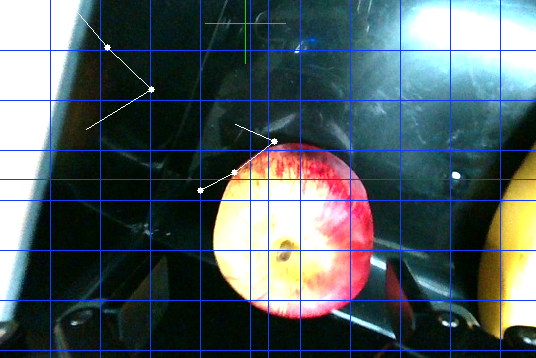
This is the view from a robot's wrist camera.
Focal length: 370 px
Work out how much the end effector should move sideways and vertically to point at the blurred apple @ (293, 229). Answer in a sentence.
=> For the TCP to aim directly at the blurred apple @ (293, 229), the required in-plane correction is 0.8 centimeters right and 2.8 centimeters up.
